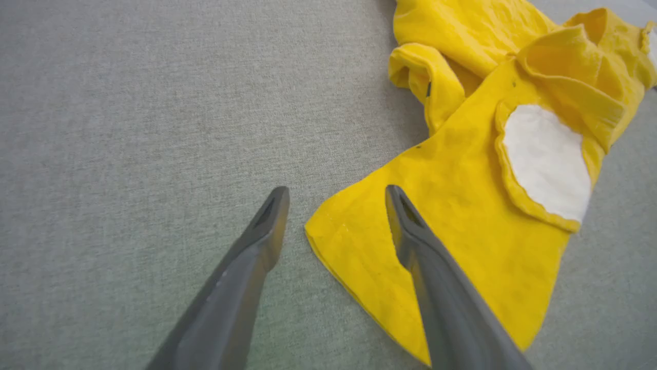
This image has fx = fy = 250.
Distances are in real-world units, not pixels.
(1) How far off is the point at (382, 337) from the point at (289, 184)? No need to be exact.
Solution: 9 centimetres
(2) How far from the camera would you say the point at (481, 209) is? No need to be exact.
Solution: 13 centimetres
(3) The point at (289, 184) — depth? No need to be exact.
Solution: 13 centimetres
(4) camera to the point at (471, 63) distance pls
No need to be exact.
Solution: 15 centimetres
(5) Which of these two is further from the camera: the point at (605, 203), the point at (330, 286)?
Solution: the point at (605, 203)
